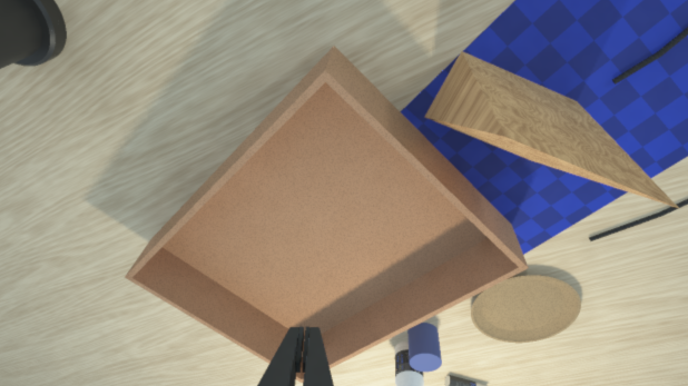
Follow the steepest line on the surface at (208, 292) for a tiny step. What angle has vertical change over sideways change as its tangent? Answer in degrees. 90
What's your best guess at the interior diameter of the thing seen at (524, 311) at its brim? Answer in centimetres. 13.7
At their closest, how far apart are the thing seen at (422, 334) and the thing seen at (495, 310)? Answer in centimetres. 5.7
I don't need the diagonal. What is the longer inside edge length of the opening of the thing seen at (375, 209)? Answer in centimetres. 36.4
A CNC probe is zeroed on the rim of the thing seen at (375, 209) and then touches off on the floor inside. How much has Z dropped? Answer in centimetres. 6.6
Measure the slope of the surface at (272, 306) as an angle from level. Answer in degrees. 0
